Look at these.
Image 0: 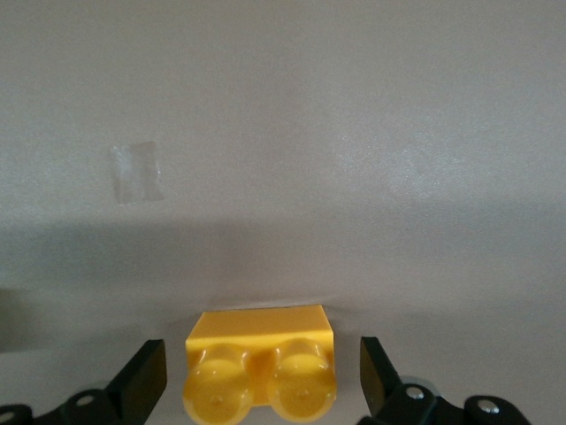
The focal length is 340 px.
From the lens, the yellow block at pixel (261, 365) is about 143 mm away.
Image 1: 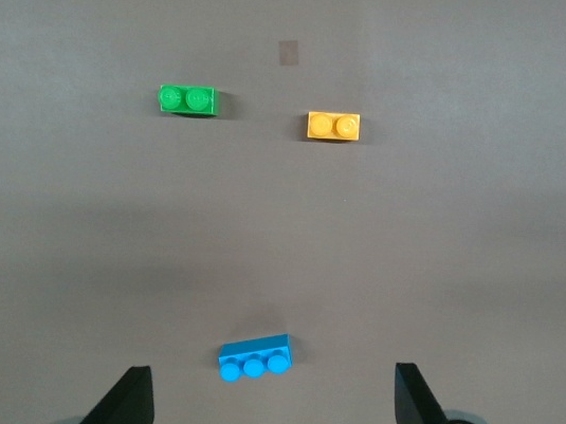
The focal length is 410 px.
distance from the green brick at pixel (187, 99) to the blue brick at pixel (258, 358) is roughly 343 mm
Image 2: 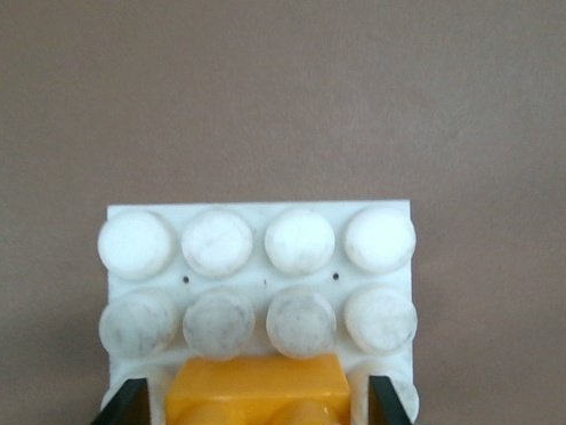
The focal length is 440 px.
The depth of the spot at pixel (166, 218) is 186 mm.
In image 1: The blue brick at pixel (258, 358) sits 548 mm from the camera.
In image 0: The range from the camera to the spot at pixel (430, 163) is 181 mm.
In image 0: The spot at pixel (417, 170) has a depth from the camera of 181 mm.
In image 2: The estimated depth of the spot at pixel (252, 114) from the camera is 194 mm.
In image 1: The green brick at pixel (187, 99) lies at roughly 485 mm from the camera.
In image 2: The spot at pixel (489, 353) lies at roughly 190 mm from the camera.
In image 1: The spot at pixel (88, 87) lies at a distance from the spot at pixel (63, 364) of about 390 mm.
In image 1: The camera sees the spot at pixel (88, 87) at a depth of 530 mm.
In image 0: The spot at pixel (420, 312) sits 184 mm from the camera.
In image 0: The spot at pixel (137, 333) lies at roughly 174 mm from the camera.
